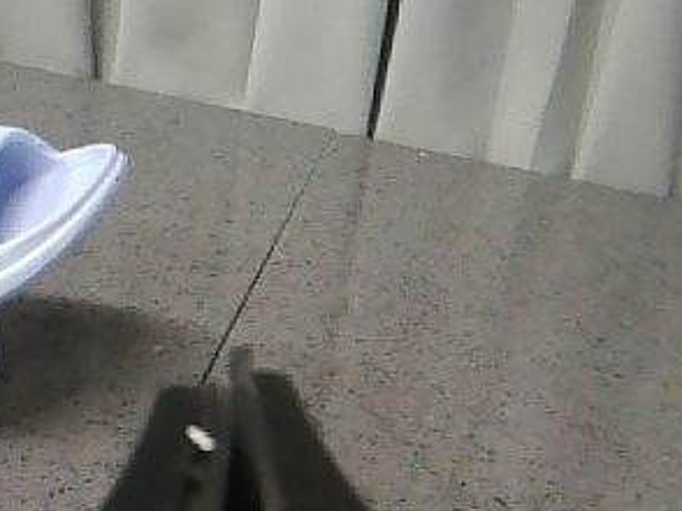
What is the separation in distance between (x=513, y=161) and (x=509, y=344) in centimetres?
24.1

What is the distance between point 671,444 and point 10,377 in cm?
27.3

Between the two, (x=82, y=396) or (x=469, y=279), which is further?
(x=469, y=279)

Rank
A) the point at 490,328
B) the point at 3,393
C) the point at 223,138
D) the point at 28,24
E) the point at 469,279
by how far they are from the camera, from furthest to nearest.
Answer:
the point at 28,24 > the point at 223,138 > the point at 469,279 > the point at 490,328 > the point at 3,393

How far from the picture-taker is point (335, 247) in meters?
0.612

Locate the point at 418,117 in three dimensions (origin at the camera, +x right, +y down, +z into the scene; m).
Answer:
(0.051, -0.091, 0.762)

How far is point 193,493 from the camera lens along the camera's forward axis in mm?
91

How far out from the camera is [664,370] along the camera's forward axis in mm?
556

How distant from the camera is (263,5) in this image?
2.461 feet

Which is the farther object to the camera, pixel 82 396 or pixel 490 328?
pixel 490 328

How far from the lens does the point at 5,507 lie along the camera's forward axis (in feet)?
1.281

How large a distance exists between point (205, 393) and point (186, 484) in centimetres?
2.5

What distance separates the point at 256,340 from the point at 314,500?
16.78 inches

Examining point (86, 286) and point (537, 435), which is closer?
point (537, 435)

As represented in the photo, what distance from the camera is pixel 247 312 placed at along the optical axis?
53.6cm

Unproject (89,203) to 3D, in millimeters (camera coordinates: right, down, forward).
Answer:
(-92, -19, 410)

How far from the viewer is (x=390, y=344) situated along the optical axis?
533 mm

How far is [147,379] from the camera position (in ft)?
1.545

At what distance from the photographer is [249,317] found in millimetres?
532

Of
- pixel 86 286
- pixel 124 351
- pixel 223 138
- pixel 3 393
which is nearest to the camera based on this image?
pixel 3 393

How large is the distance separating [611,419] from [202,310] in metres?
0.183

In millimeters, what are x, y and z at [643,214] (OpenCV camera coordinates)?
(183, -26, 728)

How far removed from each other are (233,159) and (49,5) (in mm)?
189
